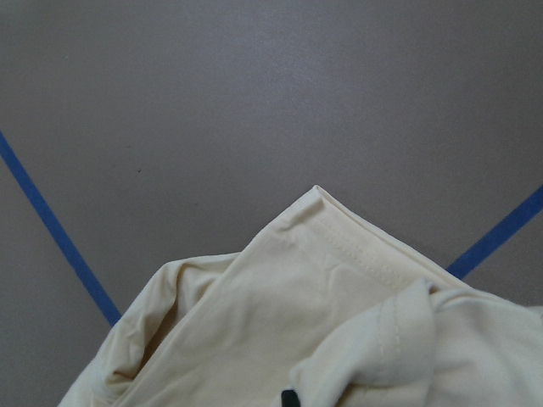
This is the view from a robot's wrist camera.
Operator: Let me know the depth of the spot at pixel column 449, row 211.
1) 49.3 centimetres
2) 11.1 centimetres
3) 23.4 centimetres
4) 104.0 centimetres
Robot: 3
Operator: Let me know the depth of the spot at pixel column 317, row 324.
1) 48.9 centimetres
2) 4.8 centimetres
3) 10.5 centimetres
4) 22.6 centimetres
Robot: 4
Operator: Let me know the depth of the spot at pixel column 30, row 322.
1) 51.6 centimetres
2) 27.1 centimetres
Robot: 2
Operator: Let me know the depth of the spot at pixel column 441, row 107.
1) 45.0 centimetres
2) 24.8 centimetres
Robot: 2
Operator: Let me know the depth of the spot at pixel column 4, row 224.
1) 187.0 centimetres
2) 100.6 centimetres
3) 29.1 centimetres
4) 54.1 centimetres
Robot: 3
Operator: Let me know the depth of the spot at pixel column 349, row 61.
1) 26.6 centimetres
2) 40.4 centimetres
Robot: 1
